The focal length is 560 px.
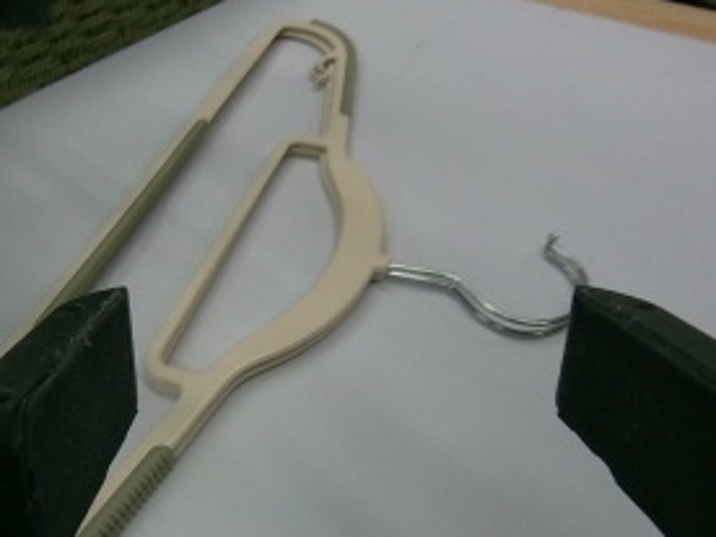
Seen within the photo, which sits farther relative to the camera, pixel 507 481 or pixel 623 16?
pixel 623 16

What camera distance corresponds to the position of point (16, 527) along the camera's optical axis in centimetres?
6.3

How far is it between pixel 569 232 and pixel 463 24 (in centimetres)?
20.4

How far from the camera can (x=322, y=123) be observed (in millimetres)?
318

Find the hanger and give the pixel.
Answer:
(330, 232)

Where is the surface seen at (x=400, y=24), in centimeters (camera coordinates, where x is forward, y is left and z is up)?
(40.0, -2.8, 16.9)

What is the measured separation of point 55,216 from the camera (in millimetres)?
269

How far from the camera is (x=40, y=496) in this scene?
0.06 metres

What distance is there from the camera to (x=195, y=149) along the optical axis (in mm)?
306

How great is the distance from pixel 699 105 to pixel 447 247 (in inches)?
6.92

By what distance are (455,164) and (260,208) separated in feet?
0.33

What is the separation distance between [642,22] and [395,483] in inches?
15.58

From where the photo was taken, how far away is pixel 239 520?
0.17 m

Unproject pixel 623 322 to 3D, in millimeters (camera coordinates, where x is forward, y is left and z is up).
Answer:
(90, -40, -8)

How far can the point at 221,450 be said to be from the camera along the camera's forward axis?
18.7 centimetres

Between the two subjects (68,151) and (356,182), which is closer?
(356,182)

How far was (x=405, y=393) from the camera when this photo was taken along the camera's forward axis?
203 millimetres

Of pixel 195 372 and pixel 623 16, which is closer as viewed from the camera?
pixel 195 372
